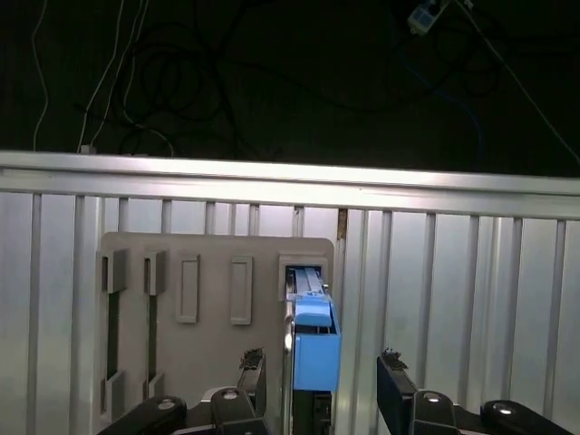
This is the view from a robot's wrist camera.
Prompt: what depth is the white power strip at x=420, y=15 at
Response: The depth is 110.3 centimetres.

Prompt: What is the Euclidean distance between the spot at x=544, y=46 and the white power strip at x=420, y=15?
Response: It comes to 41.2 centimetres.

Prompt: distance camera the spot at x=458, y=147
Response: About 114.4 centimetres.

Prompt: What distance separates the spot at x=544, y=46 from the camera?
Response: Somewhere near 112.6 centimetres.

